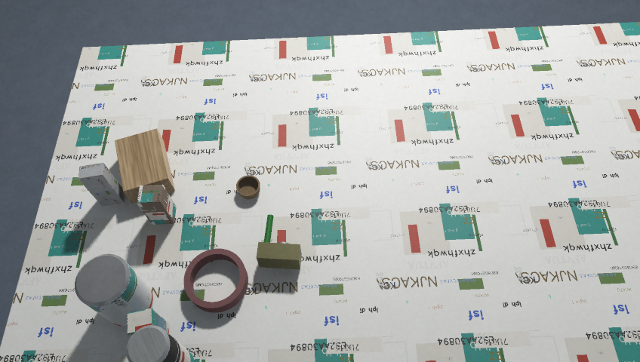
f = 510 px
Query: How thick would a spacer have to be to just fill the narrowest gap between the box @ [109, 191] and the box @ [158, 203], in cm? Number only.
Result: 5.5
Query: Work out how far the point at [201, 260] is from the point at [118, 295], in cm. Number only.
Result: 14.5
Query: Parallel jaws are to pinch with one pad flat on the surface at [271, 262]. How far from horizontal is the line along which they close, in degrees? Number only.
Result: 1
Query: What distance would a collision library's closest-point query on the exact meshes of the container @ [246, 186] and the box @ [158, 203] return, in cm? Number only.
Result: 10.5
